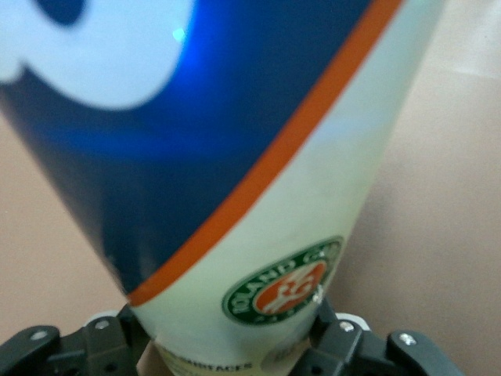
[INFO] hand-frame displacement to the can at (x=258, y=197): right 1.2 centimetres / up 7.0 centimetres / back 9.7 centimetres
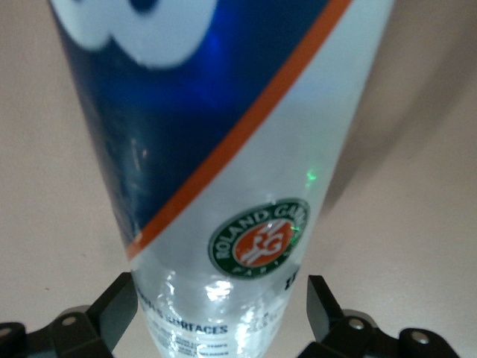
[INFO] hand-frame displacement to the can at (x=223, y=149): right 0.5 centimetres / up 7.9 centimetres / back 6.4 centimetres
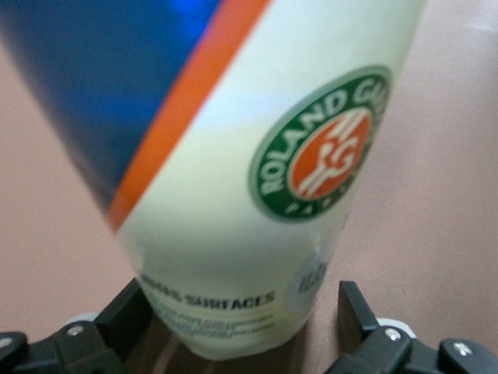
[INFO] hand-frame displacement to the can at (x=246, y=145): right 0.7 centimetres / up 7.8 centimetres / back 9.9 centimetres
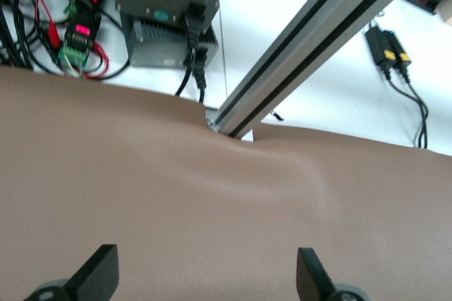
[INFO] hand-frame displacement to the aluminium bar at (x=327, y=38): right 9.2 centimetres / up 14.7 centimetres / forward 9.9 centimetres
